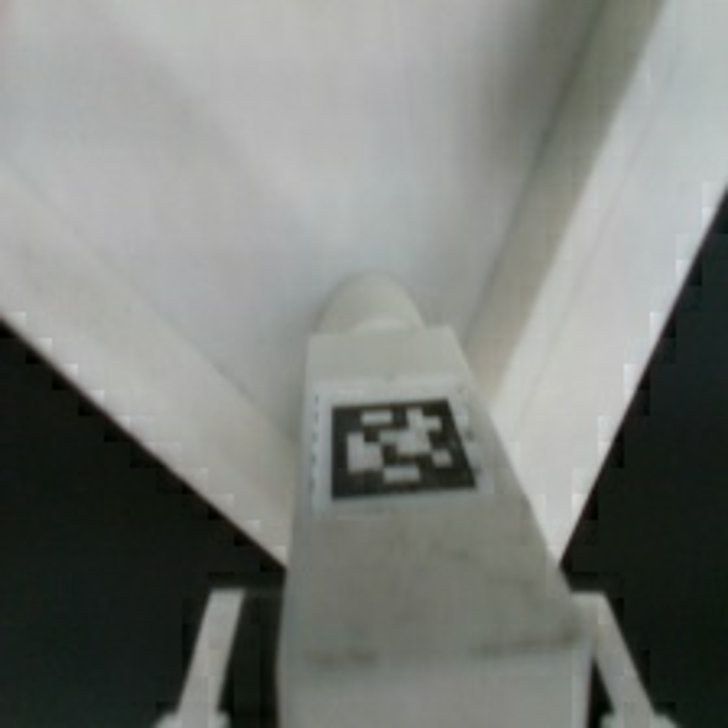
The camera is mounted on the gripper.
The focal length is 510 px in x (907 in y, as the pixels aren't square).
Find the real distance, not the image one, between the surface at [193, 619] and the surface at [693, 108]. Answer in centimeters. No need to be exact.
Around 14 centimeters.
Which lies at a shorter distance from the camera: the surface at [180, 622] or the surface at [563, 297]?
The surface at [563, 297].
So which is further, the surface at [34, 264] or the surface at [193, 619]?
The surface at [193, 619].
For this image, is the surface at [524, 385] less than 6.2 centimeters away from the camera? True or false?
False.
What depth would a depth sensor at the camera report for the surface at [128, 261]? Answer in centimeters. No need to be exact.
Around 13 centimeters.
What is the direct line distance between the surface at [524, 385] and the surface at [128, 261]? Answer in centimeters. No need to be exact.
Around 10 centimeters.
